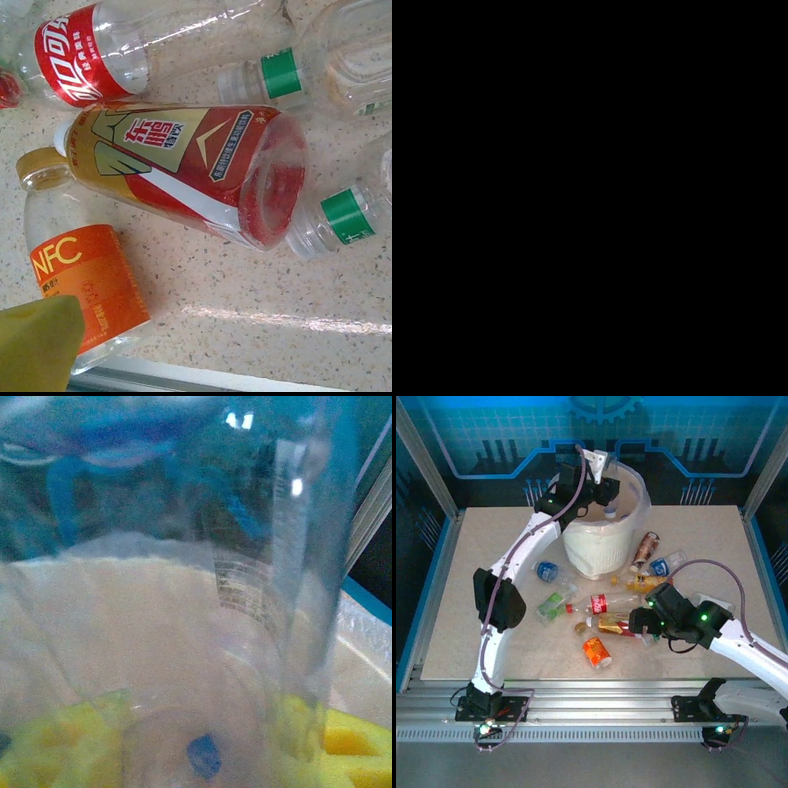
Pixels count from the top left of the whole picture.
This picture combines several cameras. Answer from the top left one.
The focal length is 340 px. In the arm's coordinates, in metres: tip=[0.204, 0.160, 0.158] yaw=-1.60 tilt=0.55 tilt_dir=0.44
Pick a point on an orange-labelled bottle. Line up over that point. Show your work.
Orange-labelled bottle: pixel (74, 273)
Where the gripper would land: (300, 248)
Offset right in the image ≈ -0.141 m
Offset up in the image ≈ -0.017 m
Image right, in the arm's axes = (cos(yaw), sin(yaw)) = (cos(-1.60), sin(-1.60)) = (-0.029, -1.000)
Image up, in the arm's axes = (-sin(yaw), cos(yaw)) = (1.000, -0.029)
Move = offset right * image right + offset up * image up = -0.141 * (-0.029, -1.000) + (-0.017) * (1.000, -0.029) = (-0.013, 0.141) m
Target = tip + move = (0.204, 0.160) + (-0.013, 0.141) = (0.191, 0.301) m
Length of the move = sqrt((-0.013)^2 + 0.141^2) = 0.142 m
Already lined up (within 0.02 m)? 0.142 >= 0.02, so no
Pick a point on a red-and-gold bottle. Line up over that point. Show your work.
Red-and-gold bottle: pixel (173, 159)
Where the gripper would land: (300, 248)
Offset right in the image ≈ -0.053 m
Offset up in the image ≈ 0.048 m
Image right, in the arm's axes = (cos(yaw), sin(yaw)) = (cos(-1.60), sin(-1.60)) = (-0.029, -1.000)
Image up, in the arm's axes = (-sin(yaw), cos(yaw)) = (1.000, -0.029)
Move = offset right * image right + offset up * image up = -0.053 * (-0.029, -1.000) + 0.048 * (1.000, -0.029) = (0.050, 0.052) m
Target = tip + move = (0.204, 0.160) + (0.050, 0.052) = (0.254, 0.212) m
Length of the move = sqrt(0.050^2 + 0.052^2) = 0.072 m
Already lined up (within 0.02 m)? 0.072 >= 0.02, so no
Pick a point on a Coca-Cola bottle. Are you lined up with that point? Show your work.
Coca-Cola bottle: pixel (78, 50)
Where the gripper would land: (300, 248)
Offset right in the image ≈ -0.132 m
Offset up in the image ≈ 0.122 m
Image right, in the arm's axes = (cos(yaw), sin(yaw)) = (cos(-1.60), sin(-1.60)) = (-0.029, -1.000)
Image up, in the arm's axes = (-sin(yaw), cos(yaw)) = (1.000, -0.029)
Move = offset right * image right + offset up * image up = -0.132 * (-0.029, -1.000) + 0.122 * (1.000, -0.029) = (0.126, 0.128) m
Target = tip + move = (0.204, 0.160) + (0.126, 0.128) = (0.330, 0.288) m
Length of the move = sqrt(0.126^2 + 0.128^2) = 0.180 m
Lined up (within 0.02 m)? 0.180 >= 0.02, so no
